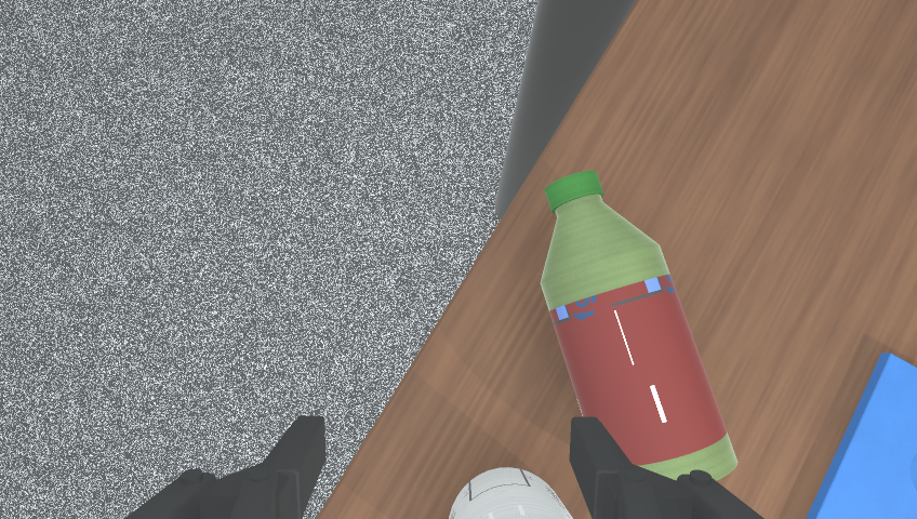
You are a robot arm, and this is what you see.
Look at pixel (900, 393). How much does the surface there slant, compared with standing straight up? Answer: 90°.
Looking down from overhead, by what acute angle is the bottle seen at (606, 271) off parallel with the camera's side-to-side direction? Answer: 74°.
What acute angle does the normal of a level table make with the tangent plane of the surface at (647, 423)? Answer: 70°.
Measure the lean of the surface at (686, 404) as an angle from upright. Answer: 74°.
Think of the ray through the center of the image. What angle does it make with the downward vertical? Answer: 10°.
